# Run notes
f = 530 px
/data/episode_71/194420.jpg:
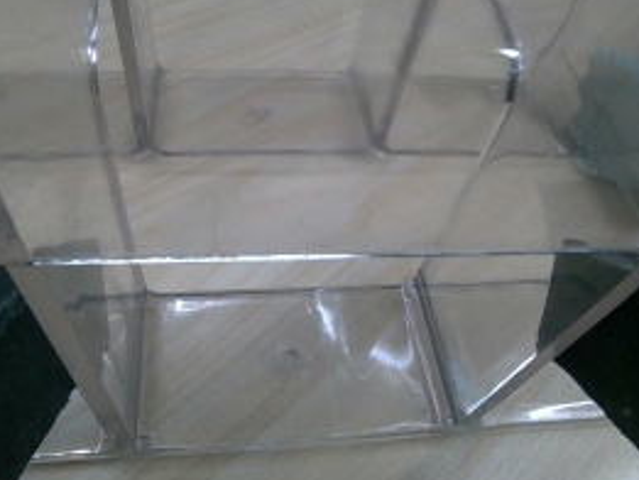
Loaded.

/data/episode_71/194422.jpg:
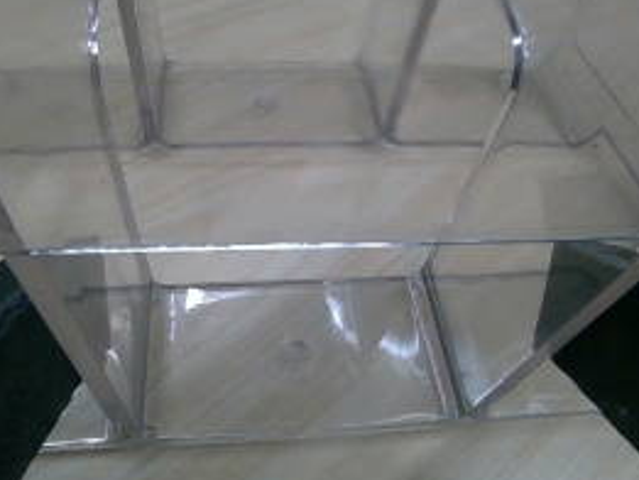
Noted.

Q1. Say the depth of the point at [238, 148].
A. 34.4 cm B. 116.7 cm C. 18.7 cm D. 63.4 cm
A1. C

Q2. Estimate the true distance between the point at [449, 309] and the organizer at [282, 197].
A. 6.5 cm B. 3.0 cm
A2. A

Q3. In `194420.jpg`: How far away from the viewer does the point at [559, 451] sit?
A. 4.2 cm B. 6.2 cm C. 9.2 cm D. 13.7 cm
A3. D

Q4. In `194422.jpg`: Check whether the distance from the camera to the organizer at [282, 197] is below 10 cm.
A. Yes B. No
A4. B

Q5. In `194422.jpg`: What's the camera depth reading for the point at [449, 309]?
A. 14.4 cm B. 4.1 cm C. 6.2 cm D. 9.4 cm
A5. A

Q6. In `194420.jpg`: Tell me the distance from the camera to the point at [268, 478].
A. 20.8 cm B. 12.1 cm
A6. B

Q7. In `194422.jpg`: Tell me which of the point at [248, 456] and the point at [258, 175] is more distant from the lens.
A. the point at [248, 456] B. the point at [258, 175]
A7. B

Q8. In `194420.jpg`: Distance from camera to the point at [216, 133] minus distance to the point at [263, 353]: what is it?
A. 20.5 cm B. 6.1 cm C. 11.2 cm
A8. B

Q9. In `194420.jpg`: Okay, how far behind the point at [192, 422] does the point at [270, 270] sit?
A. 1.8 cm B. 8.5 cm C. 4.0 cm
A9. C

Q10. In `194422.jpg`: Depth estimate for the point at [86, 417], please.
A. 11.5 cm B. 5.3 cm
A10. A

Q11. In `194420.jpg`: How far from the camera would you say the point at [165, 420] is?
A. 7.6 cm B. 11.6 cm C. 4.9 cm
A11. B

